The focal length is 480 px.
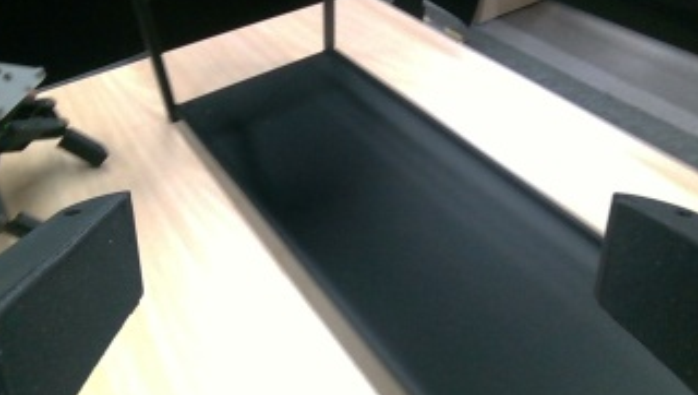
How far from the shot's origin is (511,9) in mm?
2141

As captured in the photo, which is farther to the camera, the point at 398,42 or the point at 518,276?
the point at 398,42

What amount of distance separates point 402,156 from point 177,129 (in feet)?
0.677

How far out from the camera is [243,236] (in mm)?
344

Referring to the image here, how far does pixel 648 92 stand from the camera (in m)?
1.726

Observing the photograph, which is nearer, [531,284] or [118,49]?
[531,284]

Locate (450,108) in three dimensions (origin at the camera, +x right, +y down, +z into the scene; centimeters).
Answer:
(9.9, -8.8, 46.8)

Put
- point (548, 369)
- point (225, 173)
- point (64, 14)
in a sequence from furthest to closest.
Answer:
1. point (64, 14)
2. point (225, 173)
3. point (548, 369)

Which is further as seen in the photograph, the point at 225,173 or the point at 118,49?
the point at 118,49

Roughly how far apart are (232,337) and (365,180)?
0.516 ft

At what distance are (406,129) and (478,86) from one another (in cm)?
12.2

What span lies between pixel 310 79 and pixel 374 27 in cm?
15.2

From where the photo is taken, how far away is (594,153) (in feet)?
1.403

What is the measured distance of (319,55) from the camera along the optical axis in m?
0.518

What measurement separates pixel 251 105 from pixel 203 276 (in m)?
0.189

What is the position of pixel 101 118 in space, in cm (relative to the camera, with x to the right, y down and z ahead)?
(-23.5, -7.4, 43.4)

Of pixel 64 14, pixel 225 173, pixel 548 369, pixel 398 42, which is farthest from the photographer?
pixel 64 14

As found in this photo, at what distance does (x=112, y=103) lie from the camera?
0.452m

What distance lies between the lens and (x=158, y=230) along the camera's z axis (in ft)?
1.132

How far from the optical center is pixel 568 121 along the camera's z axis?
462 millimetres

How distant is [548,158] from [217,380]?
0.320 m

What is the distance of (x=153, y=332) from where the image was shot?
0.955 feet

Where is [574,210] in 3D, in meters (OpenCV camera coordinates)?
(0.174, 0.010, 0.377)
